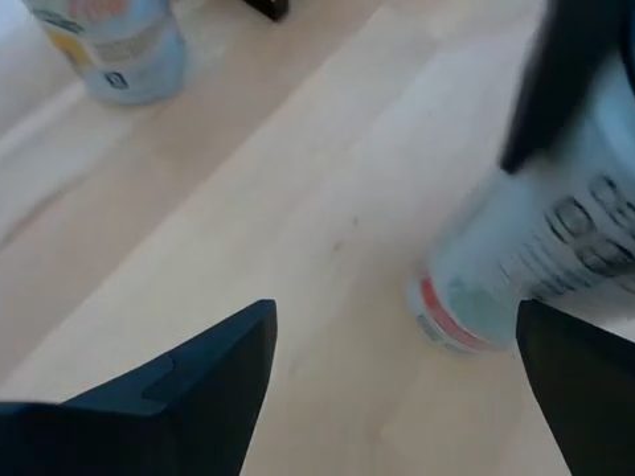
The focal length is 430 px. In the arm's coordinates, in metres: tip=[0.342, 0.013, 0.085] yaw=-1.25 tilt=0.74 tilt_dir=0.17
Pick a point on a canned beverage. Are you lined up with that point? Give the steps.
Canned beverage: at (118, 39)
Spot straight below the gripper: (351, 360)
Error right in the image ~ -0.110 m
Error up in the image ~ 0.128 m
Image right, in the arm's axes = (cos(yaw), sin(yaw)) = (cos(-1.25), sin(-1.25)) = (0.315, -0.949)
Image up, in the arm's axes = (-sin(yaw), cos(yaw)) = (0.949, 0.315)
Move = error right * image right + error up * image up = -0.110 * (0.315, -0.949) + 0.128 * (0.949, 0.315) = (0.087, 0.145) m
Target = tip + move = (0.342, 0.013) + (0.087, 0.145) = (0.429, 0.158) m
Distance to move = sqrt(0.087**2 + 0.145**2) = 0.169 m
Lined up (within 0.02 m)? 0.169 >= 0.02, so no
